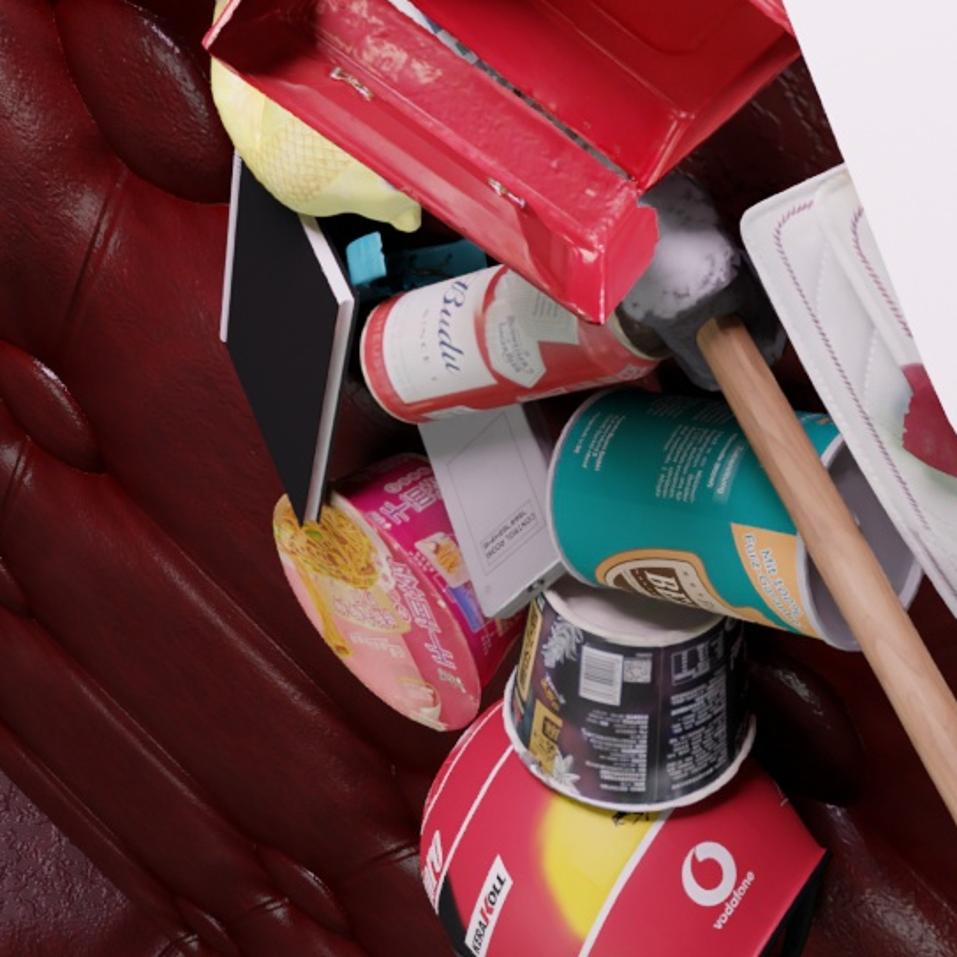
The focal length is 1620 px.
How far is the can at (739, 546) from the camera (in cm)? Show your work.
Edges: (548, 479), (922, 577)
Actual size ~ 17.6 cm
Apparent size = sqrt((922 - 548)**2 + (577 - 479)**2) = 387 px
Distance = focal length * actual size / apparent size = 1620 * 17.6 / 387 = 73.7 cm
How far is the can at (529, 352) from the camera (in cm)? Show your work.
Edges: (380, 407), (661, 352)
Actual size ~ 13.6 cm
Apparent size = sqrt((661 - 380)**2 + (407 - 352)**2) = 286 px
Distance = focal length * actual size / apparent size = 1620 * 13.6 / 286 = 77.0 cm
